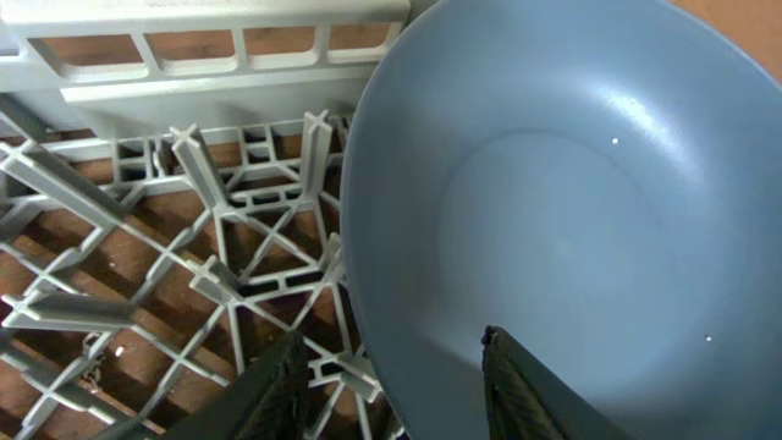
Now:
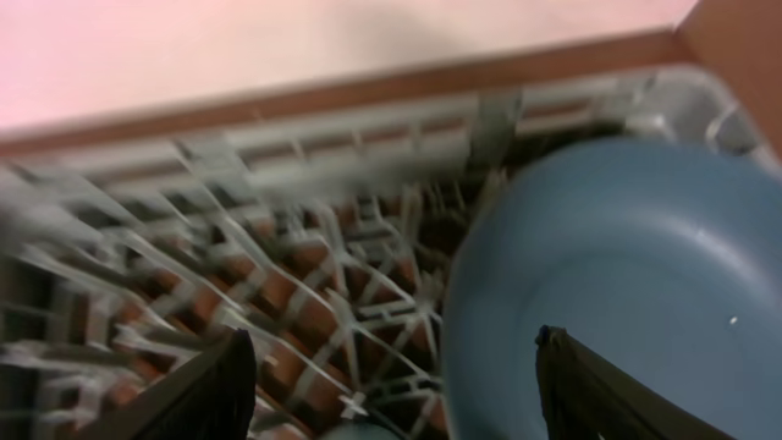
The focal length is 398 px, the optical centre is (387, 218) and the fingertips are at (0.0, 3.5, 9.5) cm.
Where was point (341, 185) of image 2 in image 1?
[216, 109]
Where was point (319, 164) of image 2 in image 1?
[179, 73]
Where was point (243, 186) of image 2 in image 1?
[60, 104]
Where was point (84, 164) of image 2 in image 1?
out of view
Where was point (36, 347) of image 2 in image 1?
out of view
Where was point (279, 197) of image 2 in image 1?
[128, 126]
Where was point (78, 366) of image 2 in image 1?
out of view
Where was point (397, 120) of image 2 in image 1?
[297, 15]
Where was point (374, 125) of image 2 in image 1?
[266, 20]
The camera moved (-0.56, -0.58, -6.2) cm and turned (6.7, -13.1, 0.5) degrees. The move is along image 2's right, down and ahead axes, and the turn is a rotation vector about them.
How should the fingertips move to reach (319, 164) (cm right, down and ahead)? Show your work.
Same point in image 1: (179, 73)
Lens distortion: small
Corrected for the turn = (179, 73) rotated by (-6.7, 13.1, -0.5) degrees = (288, 135)
Disparity in x = 288 - 319 = -31 px
Pixels from centre = 288 - 387 = -99 px
Depth = (focal length · move right - pixels from centre · move ahead) / disparity = (398 · (-0.56) - (-99) · (-6.2)) / (-31) = (-222.88 - 613.8) / (-31) = -836.68 / (-31) = 27.0 cm
Right of the camera = (x - centre x) · depth / focal length = (319 - 387) · 27.0 / 398 = -4.6 cm
Down from the camera = (y - centre y) · depth / focal length = (164 - 218) · 27.0 / 398 = -3.7 cm
From the fingertips = (right, down, depth) - fingertips = (-4.6, -3.7, 27.0) - (0.0, 3.5, 9.5) = (-4.6, -7.2, 17.5) cm
Between the fingers? no
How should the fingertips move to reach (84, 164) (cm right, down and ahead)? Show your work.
Same point in image 1: out of view, so can't triangulate
Depth by eye ≈ 23.7 cm
Right of the camera ≈ -18.3 cm
Down from the camera ≈ -3.3 cm
From the fingertips = (right, down, depth) - fingertips = (-18.3, -3.3, 23.7) - (0.0, 3.5, 9.5) = (-18.3, -6.8, 14.2) cm
Between the fingers? no
